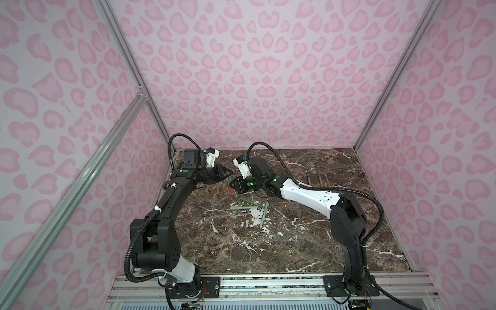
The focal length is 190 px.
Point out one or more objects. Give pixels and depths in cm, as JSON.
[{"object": "green pen", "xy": [247, 200], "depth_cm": 99.6}, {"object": "diagonal aluminium frame bar", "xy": [62, 207], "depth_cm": 54.2}, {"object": "green pen", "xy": [233, 207], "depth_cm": 96.5}, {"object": "aluminium base rail", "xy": [405, 288], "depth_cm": 74.5}, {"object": "green pen vertical", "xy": [266, 206], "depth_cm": 96.9}]
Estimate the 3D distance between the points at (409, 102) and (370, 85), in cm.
19.1
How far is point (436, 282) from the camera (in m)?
0.743
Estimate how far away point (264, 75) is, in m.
0.924
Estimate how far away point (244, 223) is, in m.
0.920
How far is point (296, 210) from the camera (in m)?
0.954
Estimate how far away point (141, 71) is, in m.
0.893
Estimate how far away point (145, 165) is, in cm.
99.7
